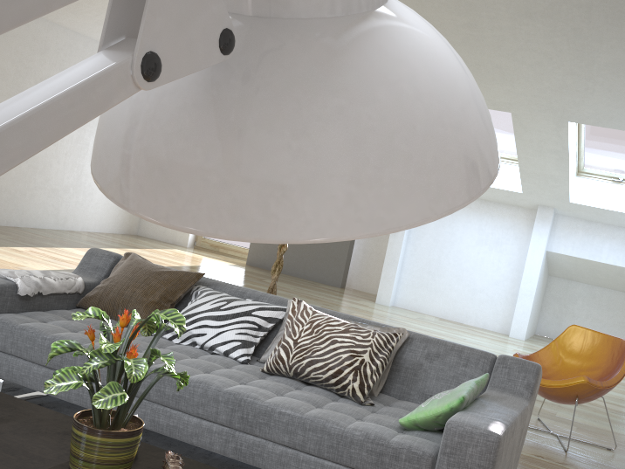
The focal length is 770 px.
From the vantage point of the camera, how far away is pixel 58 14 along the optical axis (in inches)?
413

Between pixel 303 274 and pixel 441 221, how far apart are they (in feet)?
7.98

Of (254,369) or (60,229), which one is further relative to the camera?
(60,229)

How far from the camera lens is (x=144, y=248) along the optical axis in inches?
449

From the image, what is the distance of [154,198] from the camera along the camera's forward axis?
0.84 ft

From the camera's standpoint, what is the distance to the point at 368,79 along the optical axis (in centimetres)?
25

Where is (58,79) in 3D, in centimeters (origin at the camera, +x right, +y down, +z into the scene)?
(-6, -4, 19)

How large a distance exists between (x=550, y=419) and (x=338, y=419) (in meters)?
3.07

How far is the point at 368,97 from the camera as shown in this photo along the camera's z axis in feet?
0.81

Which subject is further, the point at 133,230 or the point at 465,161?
the point at 133,230

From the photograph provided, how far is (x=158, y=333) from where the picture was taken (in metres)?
2.29

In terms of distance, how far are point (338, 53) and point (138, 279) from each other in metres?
3.81

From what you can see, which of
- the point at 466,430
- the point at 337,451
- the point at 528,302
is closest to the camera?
the point at 466,430

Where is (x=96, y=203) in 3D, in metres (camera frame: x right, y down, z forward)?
(-3.28, -0.47, 12.19)

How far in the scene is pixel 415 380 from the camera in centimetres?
348

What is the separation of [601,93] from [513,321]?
3607mm

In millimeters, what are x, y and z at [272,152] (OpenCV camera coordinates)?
(-12, -25, 241)

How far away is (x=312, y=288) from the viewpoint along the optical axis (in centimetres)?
1060

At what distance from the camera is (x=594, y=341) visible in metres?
5.18

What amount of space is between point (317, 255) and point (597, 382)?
715cm

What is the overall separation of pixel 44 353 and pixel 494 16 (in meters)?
4.77

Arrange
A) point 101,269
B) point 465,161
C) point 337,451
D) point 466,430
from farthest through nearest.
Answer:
point 101,269 > point 337,451 > point 466,430 > point 465,161

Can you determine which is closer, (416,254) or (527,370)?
(527,370)
